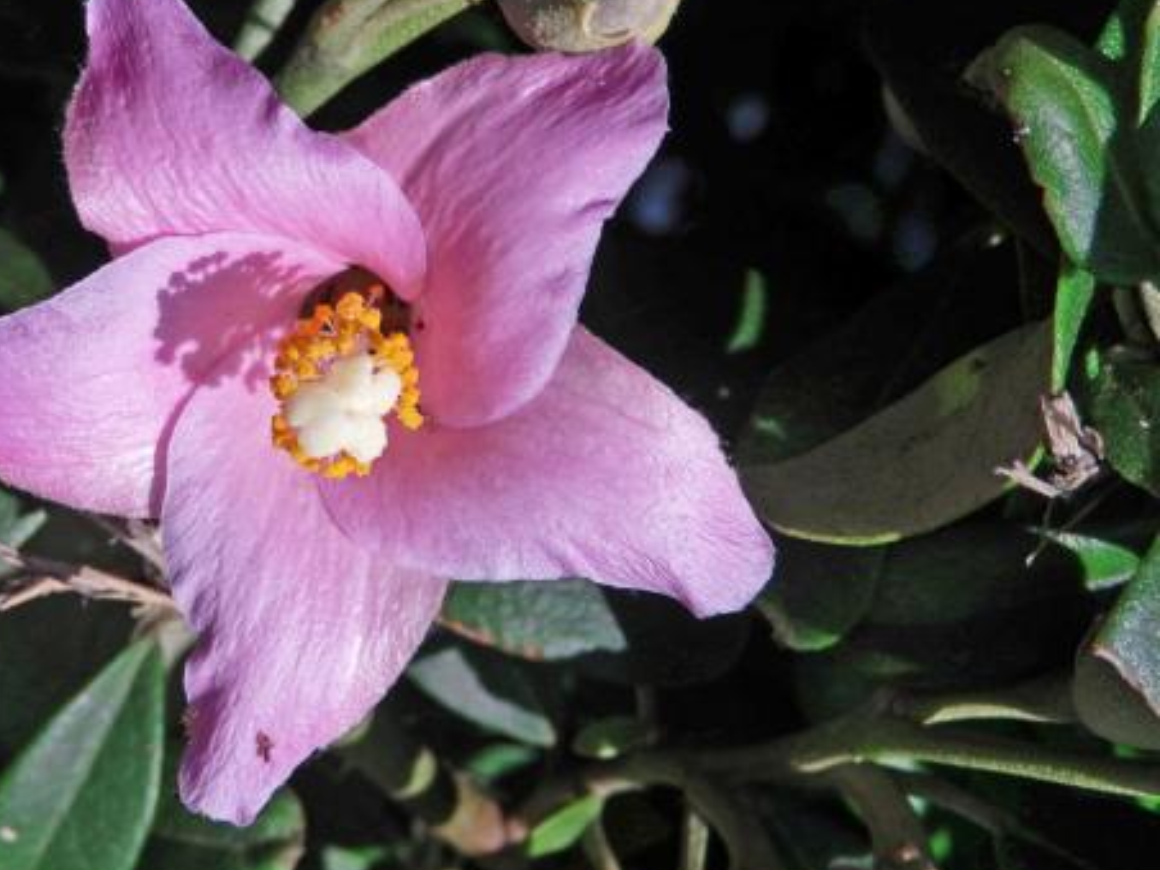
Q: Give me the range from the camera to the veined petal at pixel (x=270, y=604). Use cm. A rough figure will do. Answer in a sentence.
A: The veined petal at pixel (x=270, y=604) has a depth from the camera of 23 centimetres.
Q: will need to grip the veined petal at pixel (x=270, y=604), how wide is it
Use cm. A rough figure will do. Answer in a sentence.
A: Side to side, the width of the veined petal at pixel (x=270, y=604) is about 2 centimetres.
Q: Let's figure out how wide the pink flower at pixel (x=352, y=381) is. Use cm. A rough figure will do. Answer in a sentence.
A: Edge to edge, the pink flower at pixel (x=352, y=381) spans 6 centimetres.
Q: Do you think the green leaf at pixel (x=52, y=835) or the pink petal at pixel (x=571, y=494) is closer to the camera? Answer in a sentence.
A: Looking at the green leaf at pixel (x=52, y=835) and the pink petal at pixel (x=571, y=494), the camera sits closer to the pink petal.
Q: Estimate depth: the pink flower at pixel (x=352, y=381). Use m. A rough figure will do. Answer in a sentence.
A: The depth of the pink flower at pixel (x=352, y=381) is 0.23 metres.
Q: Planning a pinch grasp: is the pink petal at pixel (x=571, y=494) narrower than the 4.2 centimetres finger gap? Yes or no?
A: Yes
